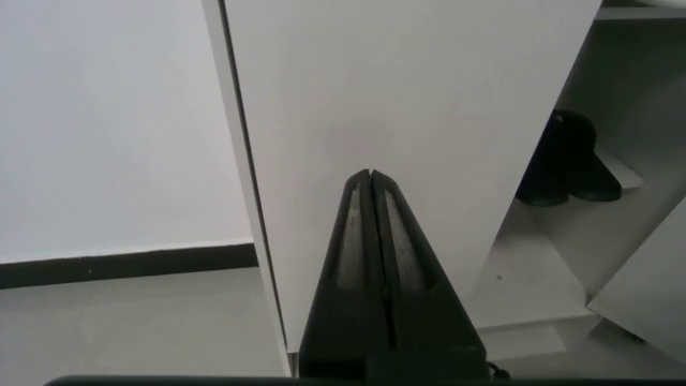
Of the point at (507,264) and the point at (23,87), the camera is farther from the point at (507,264).
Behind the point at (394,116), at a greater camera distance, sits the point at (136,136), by 30.5 centimetres.
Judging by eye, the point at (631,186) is 46.5 centimetres from the camera.
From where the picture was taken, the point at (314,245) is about 31.8 centimetres away.
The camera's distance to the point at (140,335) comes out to 66.7 centimetres.
